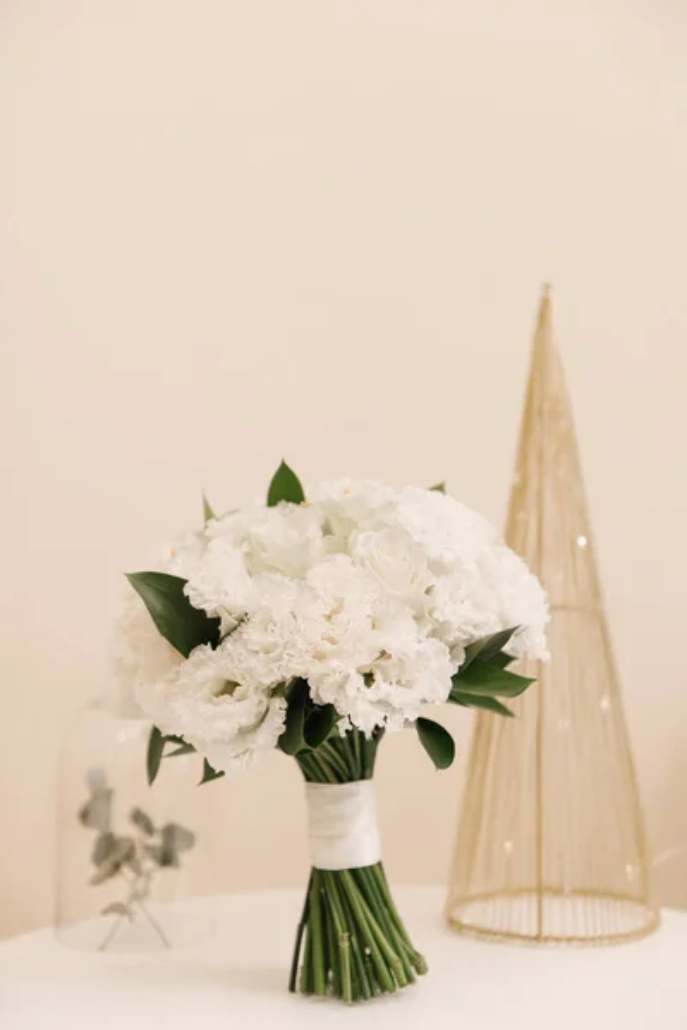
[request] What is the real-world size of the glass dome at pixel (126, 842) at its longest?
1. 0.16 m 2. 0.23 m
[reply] 1
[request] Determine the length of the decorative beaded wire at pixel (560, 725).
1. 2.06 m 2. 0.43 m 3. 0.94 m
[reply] 2
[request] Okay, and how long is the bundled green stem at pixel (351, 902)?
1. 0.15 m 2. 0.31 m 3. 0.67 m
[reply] 1
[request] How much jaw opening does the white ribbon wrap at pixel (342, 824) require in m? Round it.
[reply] 0.04 m
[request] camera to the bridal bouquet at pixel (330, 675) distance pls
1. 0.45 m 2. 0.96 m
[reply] 2
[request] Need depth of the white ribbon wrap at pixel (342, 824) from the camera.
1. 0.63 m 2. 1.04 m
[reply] 2
